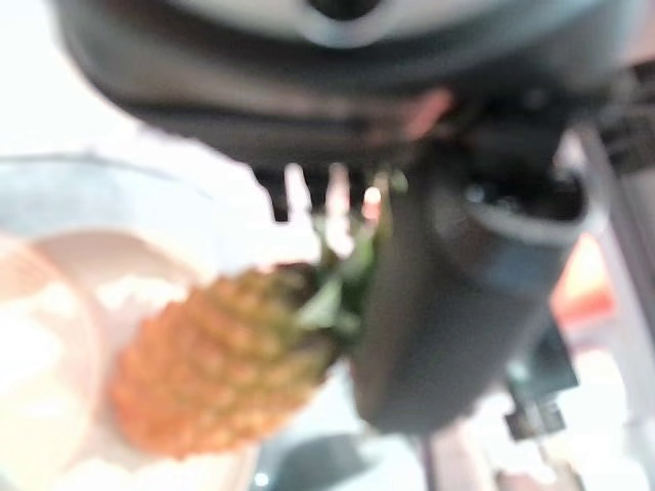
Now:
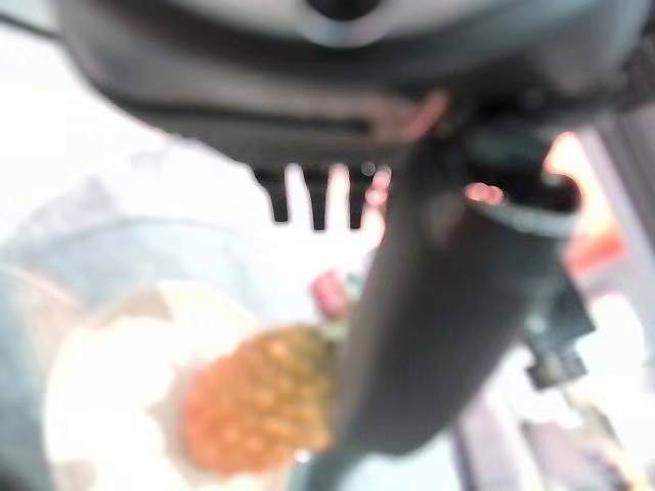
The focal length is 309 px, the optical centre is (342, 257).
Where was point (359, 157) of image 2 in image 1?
on the gripper
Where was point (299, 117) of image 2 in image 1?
on the gripper
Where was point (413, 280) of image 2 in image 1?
on the gripper
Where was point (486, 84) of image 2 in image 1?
on the gripper
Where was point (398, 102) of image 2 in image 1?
on the gripper
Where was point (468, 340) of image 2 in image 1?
on the gripper
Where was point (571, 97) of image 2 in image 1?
on the gripper
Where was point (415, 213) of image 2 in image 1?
on the gripper
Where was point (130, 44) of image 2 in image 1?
on the gripper
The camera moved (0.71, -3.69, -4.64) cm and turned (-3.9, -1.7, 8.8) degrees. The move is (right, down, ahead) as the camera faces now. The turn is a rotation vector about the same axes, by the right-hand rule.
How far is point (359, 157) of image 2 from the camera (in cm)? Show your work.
Same point in image 1: it moves with the camera, so can't triangulate
Depth ~ 6.6 cm
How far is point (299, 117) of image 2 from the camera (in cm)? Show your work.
Same point in image 1: it moves with the camera, so can't triangulate
Depth ~ 5.0 cm
